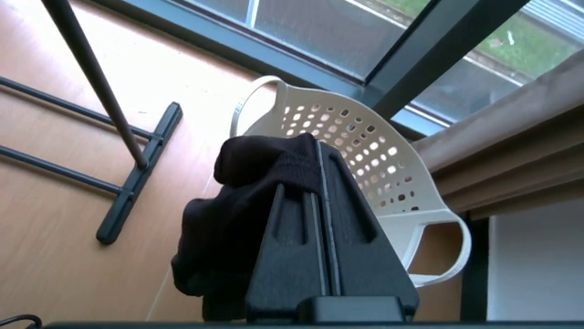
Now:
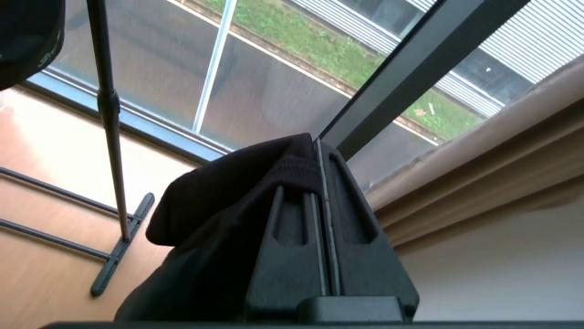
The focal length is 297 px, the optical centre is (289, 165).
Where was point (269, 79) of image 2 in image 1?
out of view
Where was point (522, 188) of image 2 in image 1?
out of view
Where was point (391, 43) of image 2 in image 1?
out of view
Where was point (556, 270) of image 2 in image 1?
out of view
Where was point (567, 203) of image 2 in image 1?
out of view
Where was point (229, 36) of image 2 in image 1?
out of view
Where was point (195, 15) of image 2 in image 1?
out of view
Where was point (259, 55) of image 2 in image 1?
out of view
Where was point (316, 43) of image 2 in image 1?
out of view
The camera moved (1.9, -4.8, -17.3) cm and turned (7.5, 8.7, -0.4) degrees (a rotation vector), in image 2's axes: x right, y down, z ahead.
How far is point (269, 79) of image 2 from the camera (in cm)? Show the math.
In image 1: out of view, so can't triangulate
Depth by eye ~ 96.2 cm
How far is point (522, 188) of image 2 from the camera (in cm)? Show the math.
In image 1: out of view, so can't triangulate
Depth by eye ~ 67.3 cm
